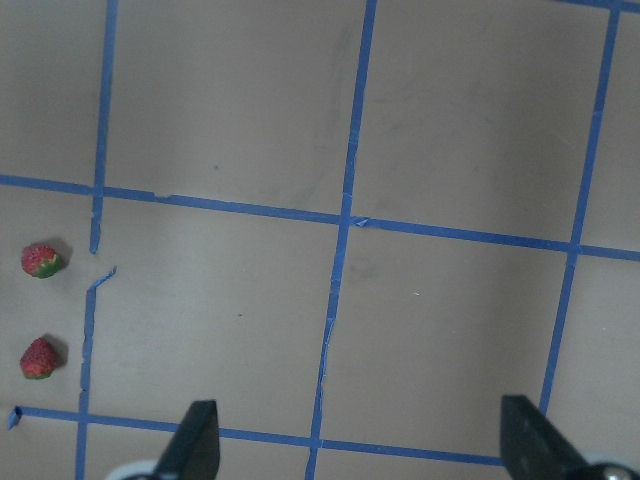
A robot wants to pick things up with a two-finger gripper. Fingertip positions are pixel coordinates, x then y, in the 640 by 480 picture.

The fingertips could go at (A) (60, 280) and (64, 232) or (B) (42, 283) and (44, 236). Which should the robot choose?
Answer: B

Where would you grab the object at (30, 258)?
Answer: [[34, 233], [52, 286]]

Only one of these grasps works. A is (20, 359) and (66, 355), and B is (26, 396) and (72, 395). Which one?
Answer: A

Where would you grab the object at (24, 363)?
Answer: [[17, 366], [69, 351]]

